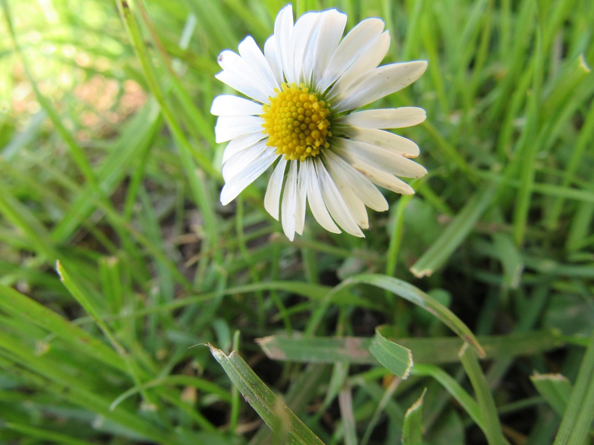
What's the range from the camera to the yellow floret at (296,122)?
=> It's 5.3 centimeters away.
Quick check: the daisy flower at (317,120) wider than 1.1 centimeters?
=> Yes.
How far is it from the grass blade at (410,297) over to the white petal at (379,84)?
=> Just about 2.4 centimeters.
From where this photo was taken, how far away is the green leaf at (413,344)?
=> Maybe 6.6 centimeters.
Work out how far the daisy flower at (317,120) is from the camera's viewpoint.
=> Approximately 5.4 centimeters.
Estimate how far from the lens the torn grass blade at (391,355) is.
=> It's about 5.4 centimeters away.
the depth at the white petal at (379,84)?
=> Maybe 4.9 centimeters.
